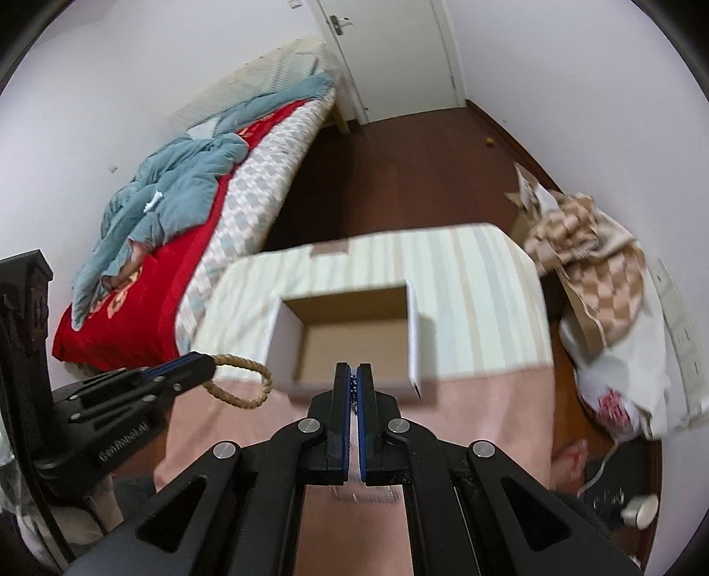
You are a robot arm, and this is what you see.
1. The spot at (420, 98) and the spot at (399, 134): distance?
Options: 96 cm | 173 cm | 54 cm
54 cm
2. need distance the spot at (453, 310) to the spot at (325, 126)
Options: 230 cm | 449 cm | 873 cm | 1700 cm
230 cm
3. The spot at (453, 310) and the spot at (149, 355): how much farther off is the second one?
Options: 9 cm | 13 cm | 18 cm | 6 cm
18 cm
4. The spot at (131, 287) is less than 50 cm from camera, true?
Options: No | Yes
No
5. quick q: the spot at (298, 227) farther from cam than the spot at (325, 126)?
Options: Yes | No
No
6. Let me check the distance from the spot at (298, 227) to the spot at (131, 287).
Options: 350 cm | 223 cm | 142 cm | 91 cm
91 cm
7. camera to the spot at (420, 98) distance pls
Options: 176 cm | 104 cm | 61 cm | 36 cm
176 cm
